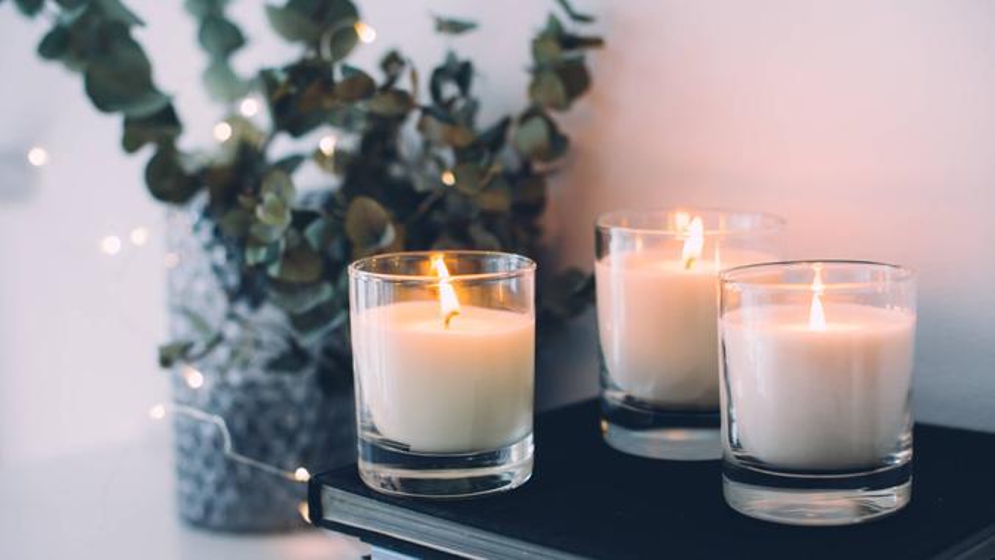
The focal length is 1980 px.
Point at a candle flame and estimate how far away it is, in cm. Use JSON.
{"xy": [445, 292], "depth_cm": 77.9}
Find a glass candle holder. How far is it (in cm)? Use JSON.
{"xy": [817, 391], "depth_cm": 74.1}
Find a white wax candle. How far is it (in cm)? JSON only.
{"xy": [820, 383], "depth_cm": 74.0}
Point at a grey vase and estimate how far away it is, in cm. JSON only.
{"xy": [245, 398], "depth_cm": 100.9}
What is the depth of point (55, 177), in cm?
127.8
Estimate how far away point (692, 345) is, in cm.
83.0
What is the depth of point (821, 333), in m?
0.74
